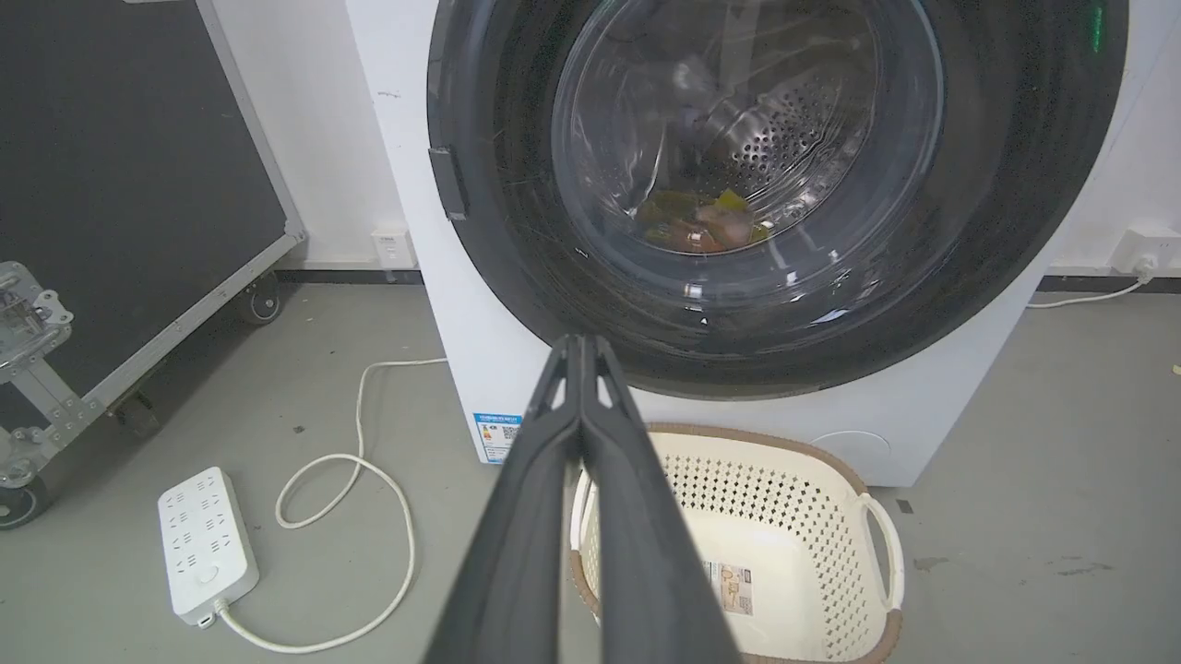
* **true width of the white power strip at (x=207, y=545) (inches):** 4.3
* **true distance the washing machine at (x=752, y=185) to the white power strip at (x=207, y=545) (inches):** 32.7
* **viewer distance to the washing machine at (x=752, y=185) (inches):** 16.7
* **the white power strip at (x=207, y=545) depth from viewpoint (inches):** 23.8
